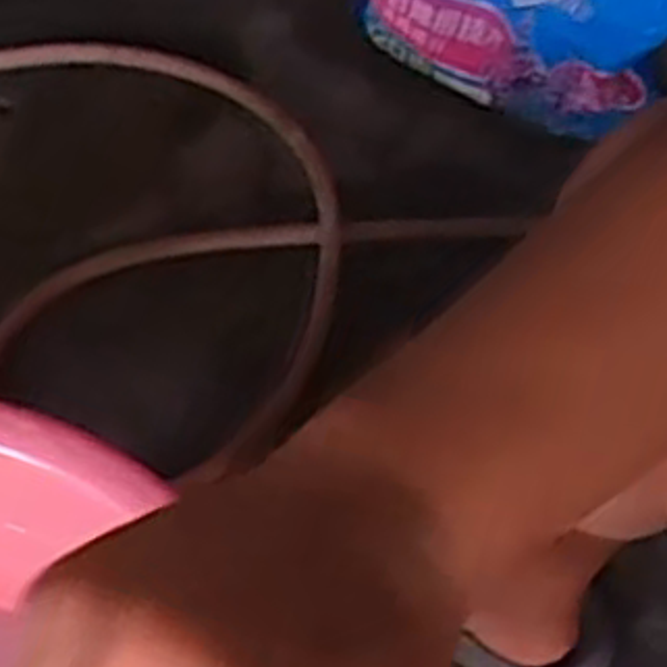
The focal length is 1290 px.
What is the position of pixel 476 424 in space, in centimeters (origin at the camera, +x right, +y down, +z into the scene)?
(3.6, 2.2, 32.3)

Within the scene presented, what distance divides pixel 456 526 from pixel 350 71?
94.5cm

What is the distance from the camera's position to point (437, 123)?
1.198 metres

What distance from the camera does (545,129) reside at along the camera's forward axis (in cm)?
115.3

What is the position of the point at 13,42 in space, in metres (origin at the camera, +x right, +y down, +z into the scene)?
(-0.303, -0.275, 1.207)

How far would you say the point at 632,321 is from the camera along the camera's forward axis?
1.101 feet

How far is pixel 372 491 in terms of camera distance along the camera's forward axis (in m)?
0.316

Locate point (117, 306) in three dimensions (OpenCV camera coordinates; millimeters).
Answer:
(-171, -22, 1028)

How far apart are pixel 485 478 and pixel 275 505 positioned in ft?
0.175

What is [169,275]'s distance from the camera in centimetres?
105.1

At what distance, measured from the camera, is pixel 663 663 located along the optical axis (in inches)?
36.08

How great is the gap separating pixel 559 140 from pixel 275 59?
0.279 meters

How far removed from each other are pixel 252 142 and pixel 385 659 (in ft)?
2.868

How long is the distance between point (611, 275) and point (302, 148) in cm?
81.0

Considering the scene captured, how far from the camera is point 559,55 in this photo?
1.083 metres

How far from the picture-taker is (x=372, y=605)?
29.4 cm

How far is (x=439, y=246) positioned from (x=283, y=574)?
0.813m

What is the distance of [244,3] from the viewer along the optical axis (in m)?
1.234
